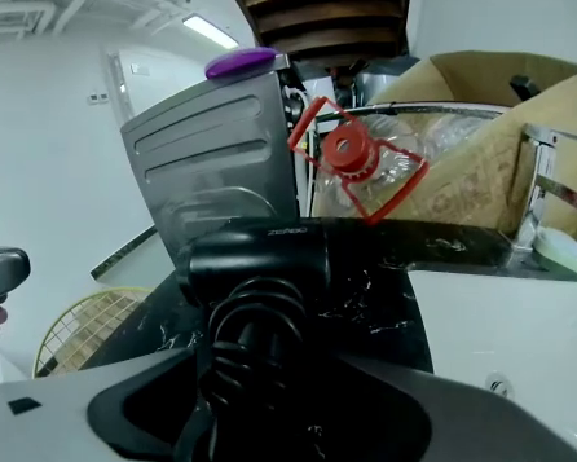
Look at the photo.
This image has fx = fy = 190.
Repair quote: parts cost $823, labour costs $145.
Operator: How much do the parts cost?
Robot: $823
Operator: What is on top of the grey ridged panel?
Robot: a purple rounded piece
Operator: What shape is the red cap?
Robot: The red cap is round.
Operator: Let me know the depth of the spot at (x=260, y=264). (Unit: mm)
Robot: 128
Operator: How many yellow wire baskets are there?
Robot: one
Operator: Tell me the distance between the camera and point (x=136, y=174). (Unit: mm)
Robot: 505
